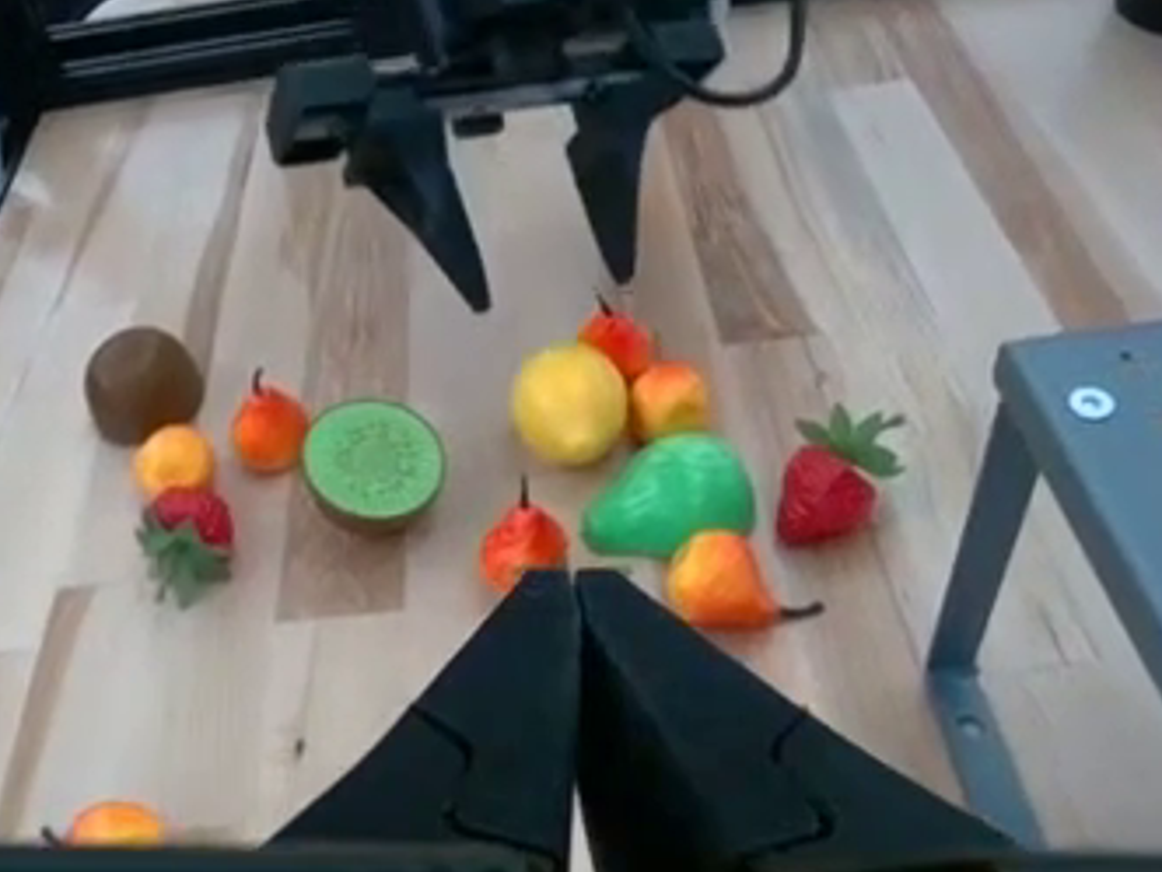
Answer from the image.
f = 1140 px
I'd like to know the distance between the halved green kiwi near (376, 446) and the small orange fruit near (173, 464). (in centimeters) 8.1 cm.
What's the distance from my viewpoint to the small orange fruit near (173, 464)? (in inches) 17.0 in.
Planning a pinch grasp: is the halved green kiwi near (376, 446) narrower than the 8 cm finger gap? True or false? True.
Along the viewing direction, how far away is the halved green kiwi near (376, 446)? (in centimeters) 41.1 cm.
